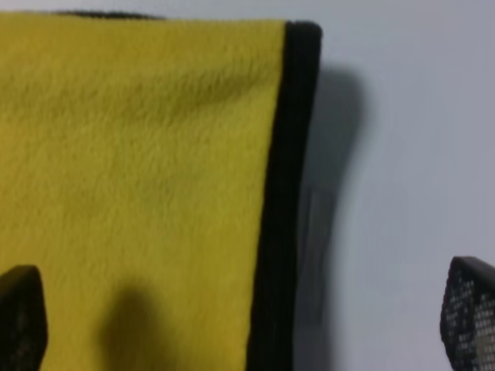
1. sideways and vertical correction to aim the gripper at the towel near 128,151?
left: 32 millimetres, up: 23 millimetres
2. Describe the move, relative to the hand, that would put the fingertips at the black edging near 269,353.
right: 7 millimetres, down: 19 millimetres, forward: 4 millimetres
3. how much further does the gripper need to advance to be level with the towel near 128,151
39 millimetres
